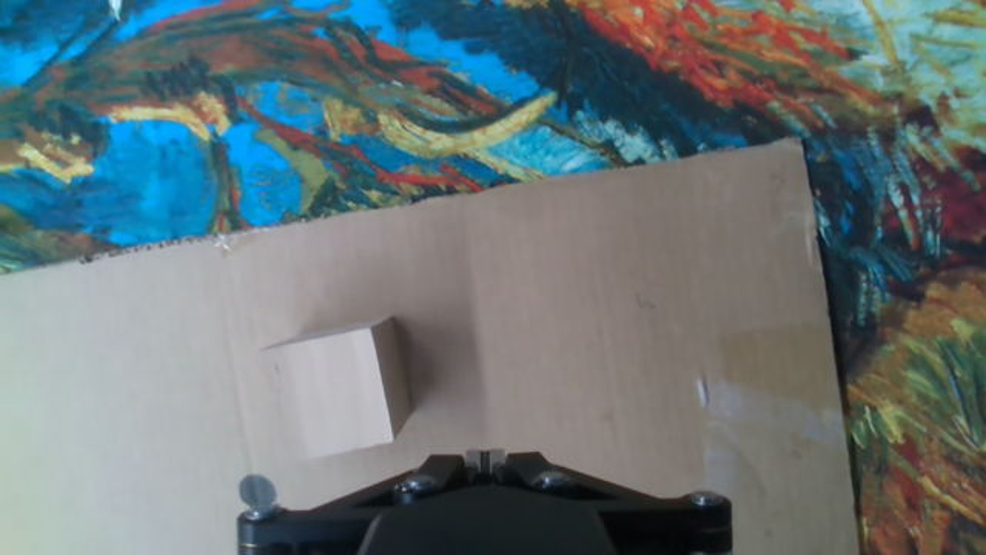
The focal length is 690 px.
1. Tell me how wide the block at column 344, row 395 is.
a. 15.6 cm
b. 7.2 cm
b.
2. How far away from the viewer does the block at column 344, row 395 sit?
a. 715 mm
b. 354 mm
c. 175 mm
b.
